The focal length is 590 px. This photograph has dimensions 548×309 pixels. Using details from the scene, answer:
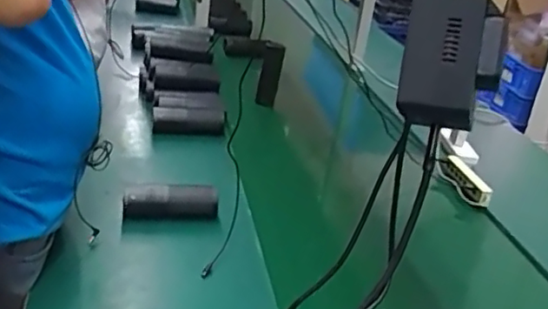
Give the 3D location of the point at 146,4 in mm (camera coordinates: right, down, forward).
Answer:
(-586, -686, 2695)

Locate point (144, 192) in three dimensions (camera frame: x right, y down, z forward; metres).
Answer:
(-0.224, 0.066, 1.020)

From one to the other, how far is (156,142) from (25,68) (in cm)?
57.5

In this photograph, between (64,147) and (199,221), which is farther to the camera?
(199,221)

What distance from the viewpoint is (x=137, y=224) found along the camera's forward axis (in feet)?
3.295

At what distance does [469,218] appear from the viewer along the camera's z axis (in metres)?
1.277

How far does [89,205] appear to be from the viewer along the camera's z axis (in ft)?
3.687

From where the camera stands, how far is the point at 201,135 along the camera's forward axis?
1.322 meters

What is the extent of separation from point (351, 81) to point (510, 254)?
3.509ft

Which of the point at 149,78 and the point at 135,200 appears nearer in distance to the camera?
the point at 135,200

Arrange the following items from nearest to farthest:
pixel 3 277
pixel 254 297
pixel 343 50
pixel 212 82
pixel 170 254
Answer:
pixel 3 277 → pixel 254 297 → pixel 170 254 → pixel 212 82 → pixel 343 50

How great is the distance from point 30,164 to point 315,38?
6.677ft

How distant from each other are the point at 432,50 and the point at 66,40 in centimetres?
58.3

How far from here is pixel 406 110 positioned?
0.389 metres

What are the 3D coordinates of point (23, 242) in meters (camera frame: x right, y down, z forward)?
(-0.331, 0.116, 0.781)

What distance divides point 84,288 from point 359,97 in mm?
1375

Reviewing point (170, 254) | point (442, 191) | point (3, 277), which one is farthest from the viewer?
point (442, 191)

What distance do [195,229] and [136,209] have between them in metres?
0.109

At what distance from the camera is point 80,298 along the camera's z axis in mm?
864

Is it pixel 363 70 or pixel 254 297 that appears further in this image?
pixel 363 70

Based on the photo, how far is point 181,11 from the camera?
2606mm

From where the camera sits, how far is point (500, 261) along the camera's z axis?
1197 millimetres

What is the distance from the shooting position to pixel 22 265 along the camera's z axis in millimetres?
799
